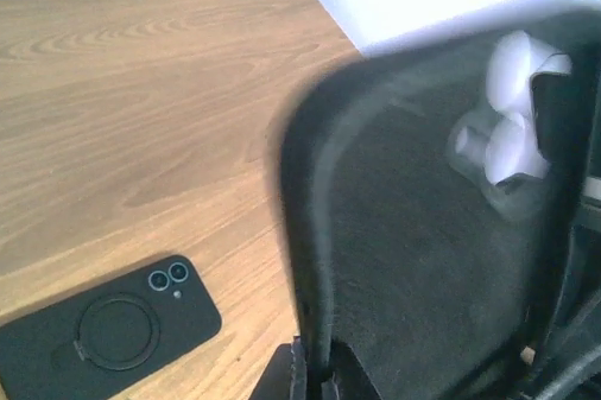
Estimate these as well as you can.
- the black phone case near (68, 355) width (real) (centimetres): 7.4
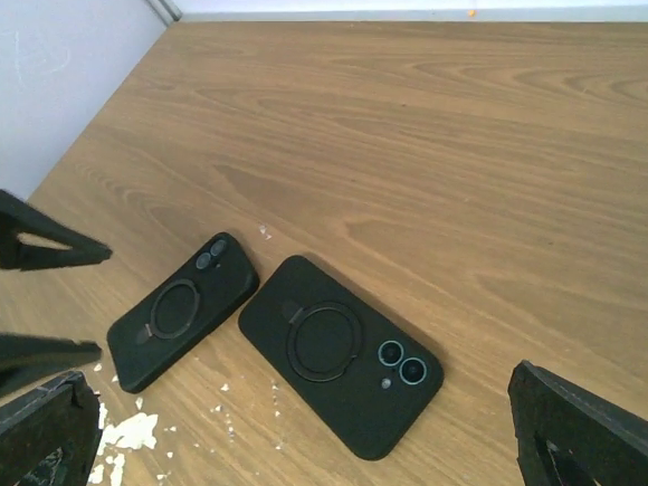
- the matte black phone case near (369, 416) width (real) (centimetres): 7.4
